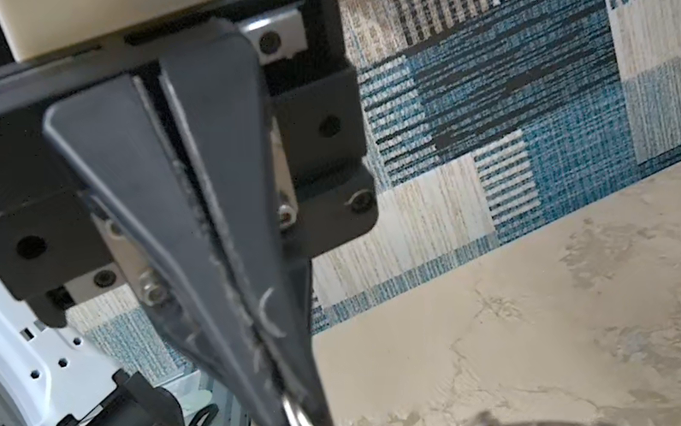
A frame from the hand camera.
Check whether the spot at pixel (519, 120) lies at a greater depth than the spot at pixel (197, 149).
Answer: yes
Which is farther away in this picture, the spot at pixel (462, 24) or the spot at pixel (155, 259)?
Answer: the spot at pixel (462, 24)
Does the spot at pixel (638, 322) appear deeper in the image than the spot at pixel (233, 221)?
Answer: yes
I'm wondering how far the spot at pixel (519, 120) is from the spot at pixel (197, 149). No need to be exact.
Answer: 68cm
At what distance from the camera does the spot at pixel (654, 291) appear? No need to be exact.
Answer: 51cm
